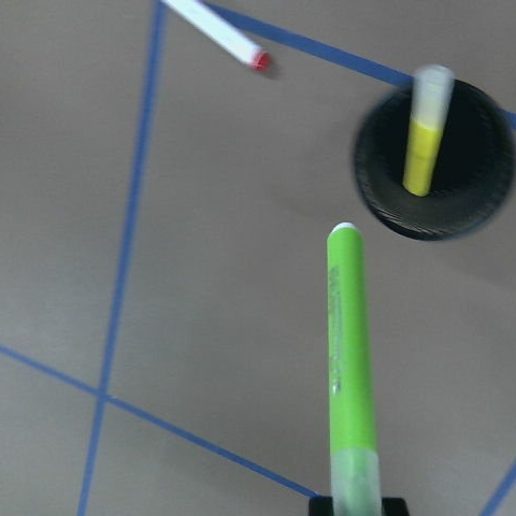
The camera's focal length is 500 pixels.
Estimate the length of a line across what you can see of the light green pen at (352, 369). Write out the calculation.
Actual size: about 1.3 cm
Endpoints: (329, 371), (370, 368)
Apparent size = sqrt((370 - 329)^2 + (371 - 368)^2) = 41 px
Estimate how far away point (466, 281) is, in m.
0.390
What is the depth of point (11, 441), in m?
0.608
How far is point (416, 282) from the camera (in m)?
0.401
